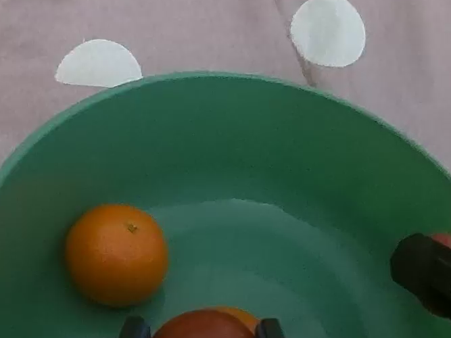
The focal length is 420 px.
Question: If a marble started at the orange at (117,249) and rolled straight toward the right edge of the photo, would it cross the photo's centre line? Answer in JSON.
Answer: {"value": "yes"}

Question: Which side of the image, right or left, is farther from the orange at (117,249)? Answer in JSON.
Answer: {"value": "right"}

